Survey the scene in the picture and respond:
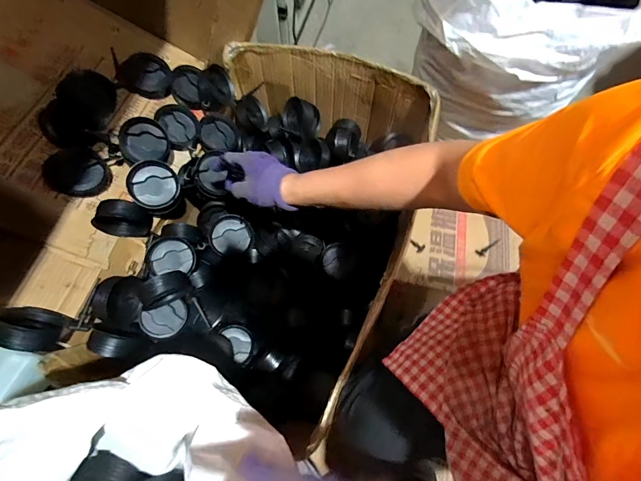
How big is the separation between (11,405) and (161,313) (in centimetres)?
24.4

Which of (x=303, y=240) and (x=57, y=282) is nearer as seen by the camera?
(x=57, y=282)

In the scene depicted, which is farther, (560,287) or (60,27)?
(60,27)

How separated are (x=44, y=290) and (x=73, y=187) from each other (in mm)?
163

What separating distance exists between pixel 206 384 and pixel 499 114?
658 millimetres

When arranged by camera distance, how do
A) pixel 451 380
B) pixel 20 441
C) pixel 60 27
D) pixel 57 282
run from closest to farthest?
pixel 20 441 → pixel 451 380 → pixel 57 282 → pixel 60 27

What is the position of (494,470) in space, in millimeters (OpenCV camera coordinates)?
(189, 251, 361)

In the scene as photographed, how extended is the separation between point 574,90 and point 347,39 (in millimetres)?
759

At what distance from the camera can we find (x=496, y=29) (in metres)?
0.509

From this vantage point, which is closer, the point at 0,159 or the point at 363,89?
the point at 0,159

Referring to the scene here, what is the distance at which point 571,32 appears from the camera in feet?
1.574

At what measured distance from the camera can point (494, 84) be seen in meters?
0.567

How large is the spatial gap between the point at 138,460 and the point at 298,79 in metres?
0.676

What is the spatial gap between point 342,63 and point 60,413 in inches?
25.80

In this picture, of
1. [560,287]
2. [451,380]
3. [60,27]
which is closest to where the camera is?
[560,287]

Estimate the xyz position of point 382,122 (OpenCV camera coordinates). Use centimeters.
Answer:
(13.2, -25.2, 70.8)

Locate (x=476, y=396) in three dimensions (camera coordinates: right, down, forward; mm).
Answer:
(183, 183, 388)

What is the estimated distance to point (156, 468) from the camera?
1.206 feet

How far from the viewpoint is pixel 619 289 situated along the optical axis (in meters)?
0.178

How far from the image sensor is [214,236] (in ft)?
1.924

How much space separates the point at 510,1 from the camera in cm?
48.9

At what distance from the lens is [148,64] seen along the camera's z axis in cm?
60.5

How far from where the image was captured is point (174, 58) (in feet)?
2.125
